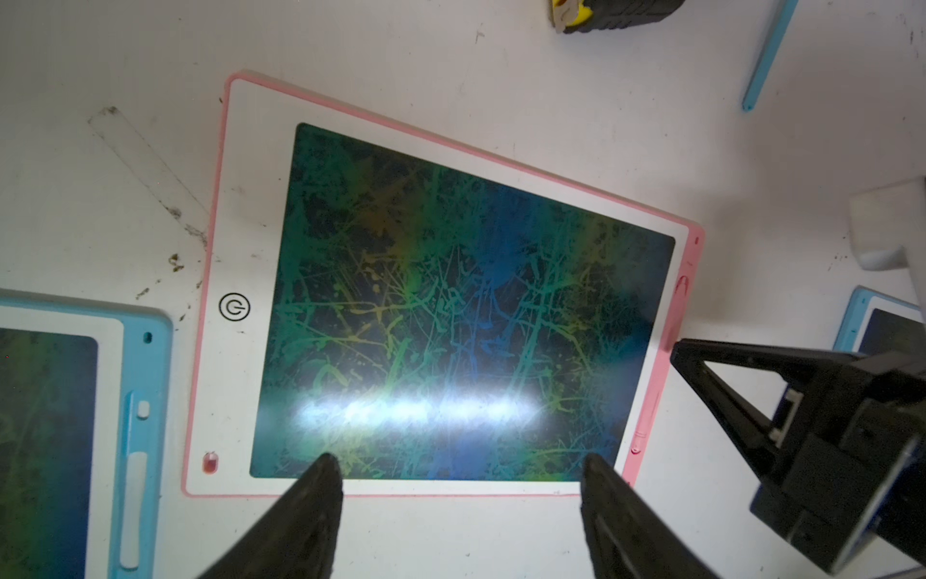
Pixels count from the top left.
The gap between the jaw tips and the blue stylus is about 322 mm.
For the fingers to line up with the blue-framed tablet located at (85, 358), the hand should shift 165 mm to the left.
The axial distance from the jaws to the blue-framed tablet located at (85, 358) is 51 mm.
